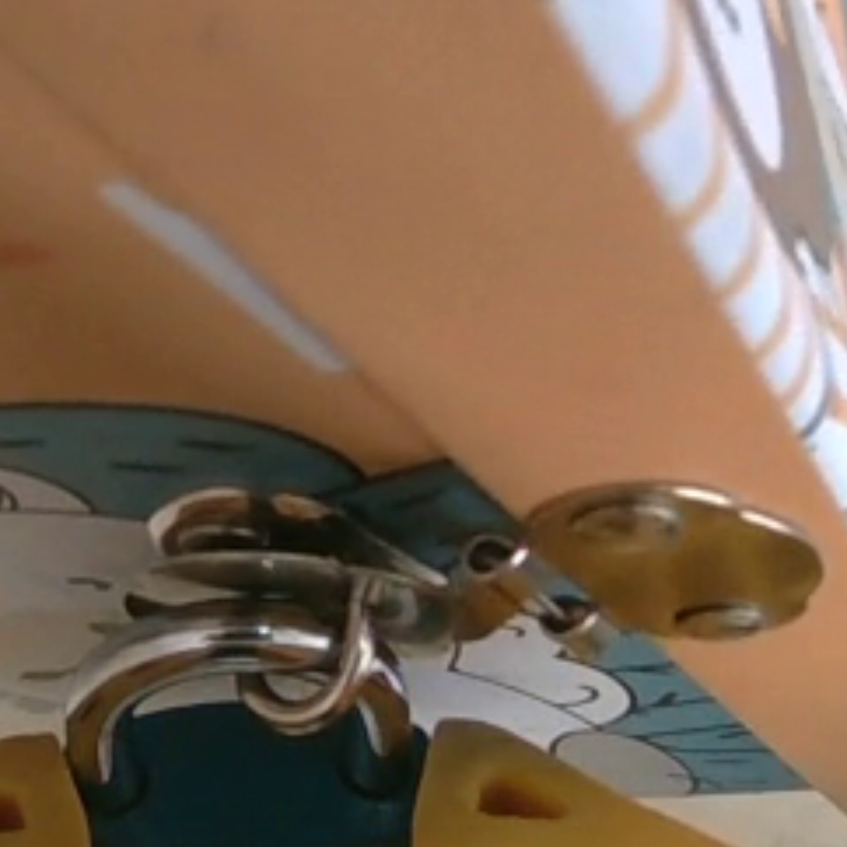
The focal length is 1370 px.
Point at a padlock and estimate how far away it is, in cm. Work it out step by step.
Position in the image: (253, 845)
Endpoints: (93, 826), (417, 769)
Apparent size = √((417 − 93)² + (826 − 769)²) = 329 px
Actual size ≈ 2.0 cm
Distance = focal length × actual size ÷ apparent size = 1370 × 2.0 ÷ 329 = 8.3 cm
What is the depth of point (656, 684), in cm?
10.5
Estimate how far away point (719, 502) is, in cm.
6.1
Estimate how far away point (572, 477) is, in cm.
6.1
